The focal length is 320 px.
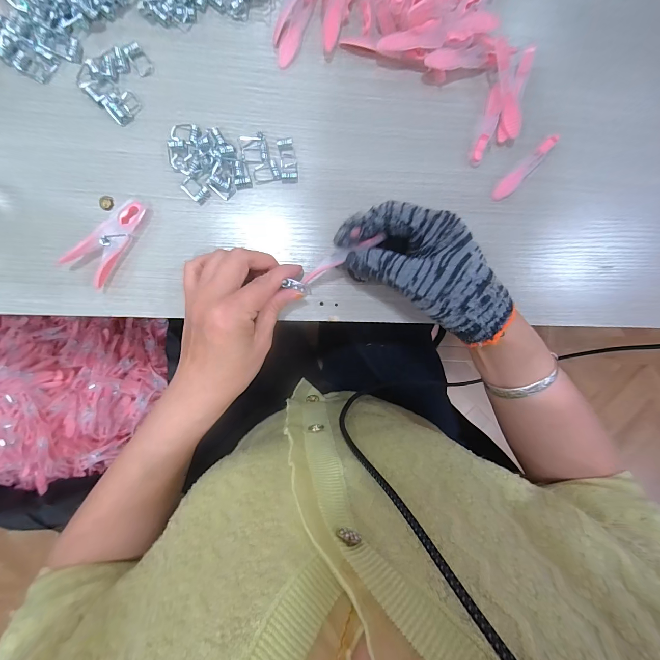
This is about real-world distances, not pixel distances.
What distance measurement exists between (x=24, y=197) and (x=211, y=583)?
329 mm

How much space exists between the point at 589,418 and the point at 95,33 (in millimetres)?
509

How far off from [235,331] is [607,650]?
24.8 centimetres

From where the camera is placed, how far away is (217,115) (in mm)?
272

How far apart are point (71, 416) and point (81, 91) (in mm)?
560

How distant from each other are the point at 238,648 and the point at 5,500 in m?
0.792

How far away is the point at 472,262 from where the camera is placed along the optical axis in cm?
21.8

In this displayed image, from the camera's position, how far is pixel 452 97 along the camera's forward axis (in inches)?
11.25

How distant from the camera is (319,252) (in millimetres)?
285

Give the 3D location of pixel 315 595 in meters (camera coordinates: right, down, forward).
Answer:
(-0.007, 0.131, 0.156)

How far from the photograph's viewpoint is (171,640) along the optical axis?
147 mm

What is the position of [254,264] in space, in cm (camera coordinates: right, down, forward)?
(-5.9, -5.2, 24.8)

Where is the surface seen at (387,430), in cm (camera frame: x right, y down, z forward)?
(4.8, 8.4, 26.6)

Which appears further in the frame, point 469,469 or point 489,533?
point 469,469

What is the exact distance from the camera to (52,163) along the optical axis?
26.3cm

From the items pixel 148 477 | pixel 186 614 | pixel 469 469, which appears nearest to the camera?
pixel 186 614

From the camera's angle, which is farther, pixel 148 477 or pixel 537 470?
pixel 537 470

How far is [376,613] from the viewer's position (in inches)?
5.68

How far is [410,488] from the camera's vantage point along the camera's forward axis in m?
0.206

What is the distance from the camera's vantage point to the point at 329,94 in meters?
0.280

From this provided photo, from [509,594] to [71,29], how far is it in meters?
0.479

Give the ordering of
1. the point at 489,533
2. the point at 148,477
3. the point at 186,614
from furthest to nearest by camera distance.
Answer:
the point at 148,477
the point at 489,533
the point at 186,614
